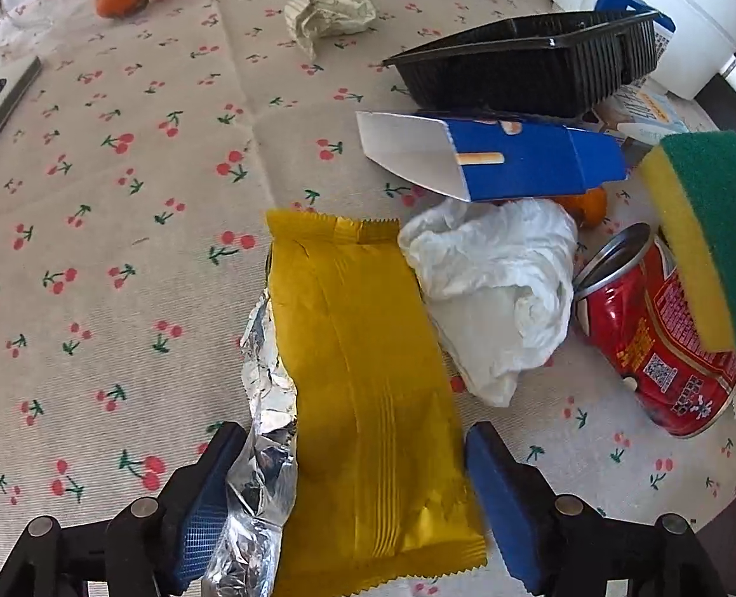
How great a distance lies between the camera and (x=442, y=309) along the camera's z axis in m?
0.13

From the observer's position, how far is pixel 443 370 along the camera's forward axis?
4.51 inches

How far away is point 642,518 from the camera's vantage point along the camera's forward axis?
11.8 centimetres

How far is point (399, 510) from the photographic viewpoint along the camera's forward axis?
97 mm

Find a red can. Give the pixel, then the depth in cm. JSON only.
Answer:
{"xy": [657, 338], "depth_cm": 12.1}

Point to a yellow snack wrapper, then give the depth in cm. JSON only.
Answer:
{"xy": [365, 401], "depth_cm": 9.9}

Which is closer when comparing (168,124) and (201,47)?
(168,124)

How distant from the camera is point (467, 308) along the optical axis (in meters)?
0.13

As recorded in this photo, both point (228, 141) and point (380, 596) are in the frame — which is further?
point (228, 141)

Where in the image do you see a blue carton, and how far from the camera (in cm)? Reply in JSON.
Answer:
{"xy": [505, 164], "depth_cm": 9.7}

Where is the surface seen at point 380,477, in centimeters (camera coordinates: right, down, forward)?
(0.3, 4.8, 9.6)

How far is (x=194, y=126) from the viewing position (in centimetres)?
15.8

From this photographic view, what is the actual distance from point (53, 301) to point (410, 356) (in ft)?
0.45

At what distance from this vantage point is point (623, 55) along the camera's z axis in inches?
4.46

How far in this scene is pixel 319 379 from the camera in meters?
0.10

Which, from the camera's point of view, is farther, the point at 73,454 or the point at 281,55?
the point at 281,55

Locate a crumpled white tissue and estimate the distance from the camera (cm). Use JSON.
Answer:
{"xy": [498, 294], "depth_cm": 13.1}

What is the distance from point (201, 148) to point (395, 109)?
9.6 cm

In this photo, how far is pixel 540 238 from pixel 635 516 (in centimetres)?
12.6

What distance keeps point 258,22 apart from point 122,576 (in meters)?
0.28

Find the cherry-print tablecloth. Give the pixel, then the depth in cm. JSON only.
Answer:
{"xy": [86, 281], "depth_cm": 12.3}

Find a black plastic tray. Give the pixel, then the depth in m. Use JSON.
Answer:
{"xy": [530, 65], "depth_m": 0.109}

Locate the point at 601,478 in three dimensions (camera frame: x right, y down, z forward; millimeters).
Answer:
(96, 71, 125)
